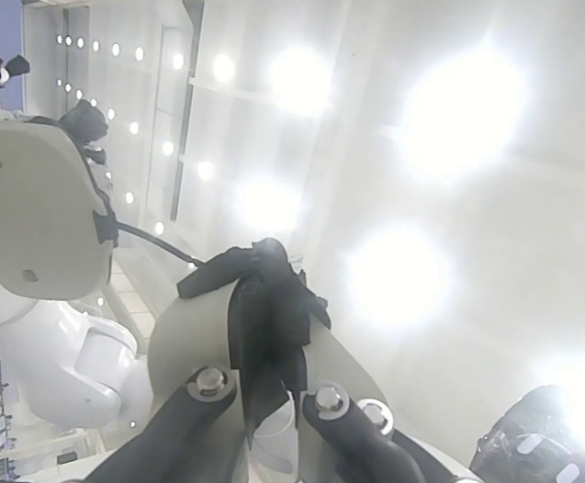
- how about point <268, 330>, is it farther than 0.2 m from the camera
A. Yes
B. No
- B
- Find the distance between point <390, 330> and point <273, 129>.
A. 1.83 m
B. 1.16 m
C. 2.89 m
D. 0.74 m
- C
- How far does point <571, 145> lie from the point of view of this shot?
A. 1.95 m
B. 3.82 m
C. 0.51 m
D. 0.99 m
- B
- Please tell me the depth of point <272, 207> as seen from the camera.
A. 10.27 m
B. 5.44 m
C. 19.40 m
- B
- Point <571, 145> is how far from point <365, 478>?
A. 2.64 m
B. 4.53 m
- B
